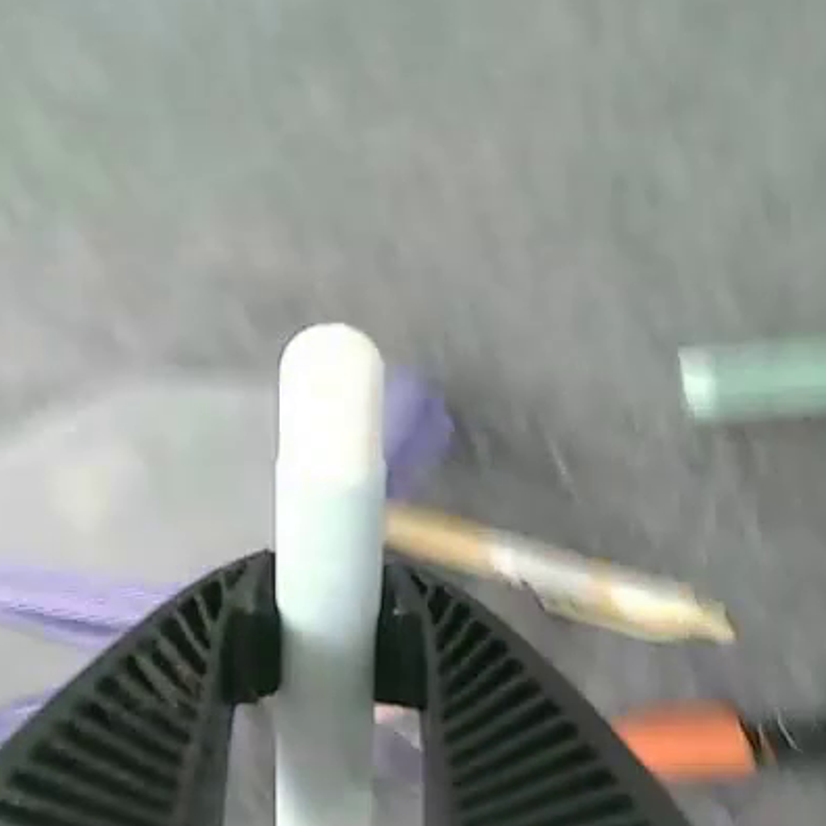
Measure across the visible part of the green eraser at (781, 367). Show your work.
Real span ≈ 2.8 cm
Endpoints: (779, 341), (785, 416)
Span in the image = √((785 - 779)² + (416 - 341)²) = 75 px
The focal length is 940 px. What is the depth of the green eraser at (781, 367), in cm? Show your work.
Depth = focal length · real span / span in the image = 940 · 2.8 / 75 = 35.1 cm
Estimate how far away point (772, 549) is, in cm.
30.8
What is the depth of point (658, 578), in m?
0.313
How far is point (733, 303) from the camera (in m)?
0.342
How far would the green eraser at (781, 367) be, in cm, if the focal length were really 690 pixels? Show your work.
Depth = focal length · real span / span in the image = 690 · 2.8 / 75 = 25.8 cm
